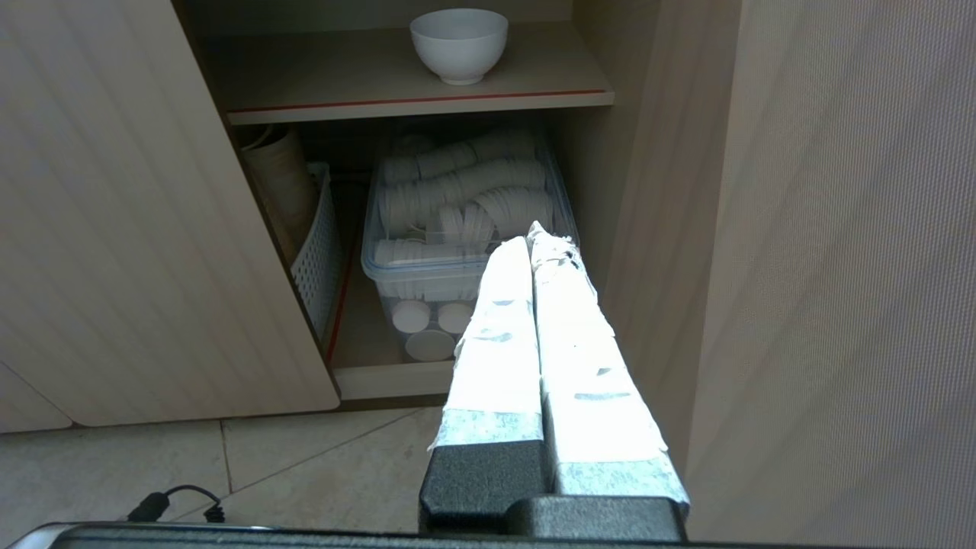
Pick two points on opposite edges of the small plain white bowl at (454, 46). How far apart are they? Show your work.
True size: about 10.2 cm
Edge pixels: (415, 46), (504, 46)
Size in pixels = 504 - 415 = 89 px
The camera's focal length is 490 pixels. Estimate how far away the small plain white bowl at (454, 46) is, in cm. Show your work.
Depth = focal length * true size / size in pixels = 490 * 10.2 / 89 = 56.2 cm
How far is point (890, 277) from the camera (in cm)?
24.0
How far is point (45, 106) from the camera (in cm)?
41.7
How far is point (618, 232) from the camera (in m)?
0.576
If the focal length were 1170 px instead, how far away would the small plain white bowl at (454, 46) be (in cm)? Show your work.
Depth = focal length * true size / size in pixels = 1170 * 10.2 / 89 = 134.1 cm
